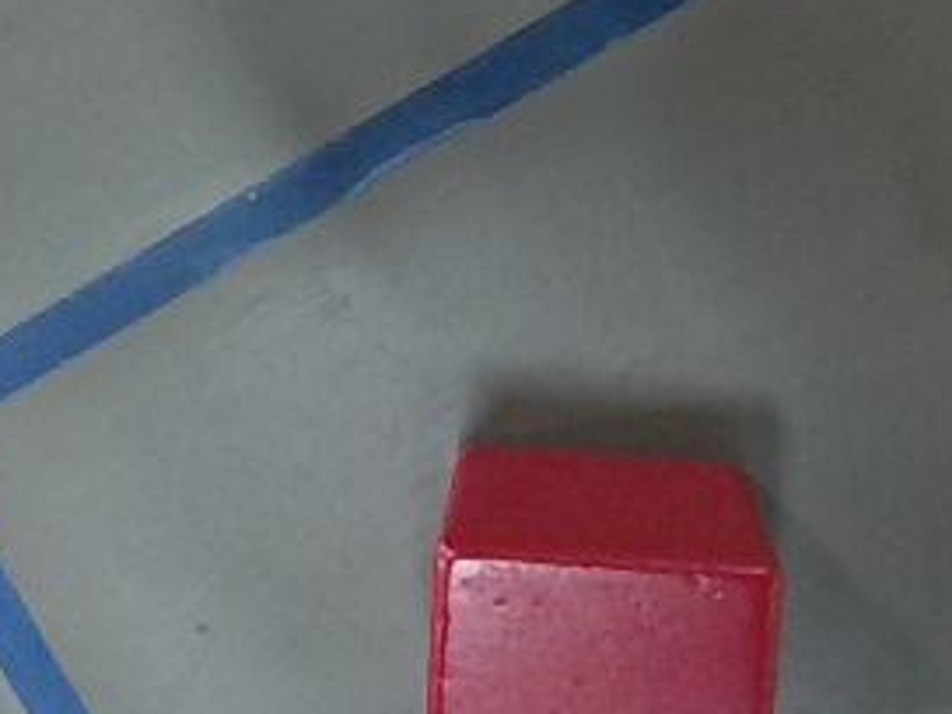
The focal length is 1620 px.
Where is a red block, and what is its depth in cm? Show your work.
Location: (607, 586)
Edges: (432, 648), (774, 674)
Span in the image = √((774 - 432)² + (674 - 648)²) = 343 px
Actual span ≈ 4.5 cm
Depth = focal length × actual span / span in the image = 1620 × 4.5 / 343 = 21.3 cm
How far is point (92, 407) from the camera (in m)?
0.265
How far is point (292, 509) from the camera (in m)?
0.264
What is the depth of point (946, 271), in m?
0.250
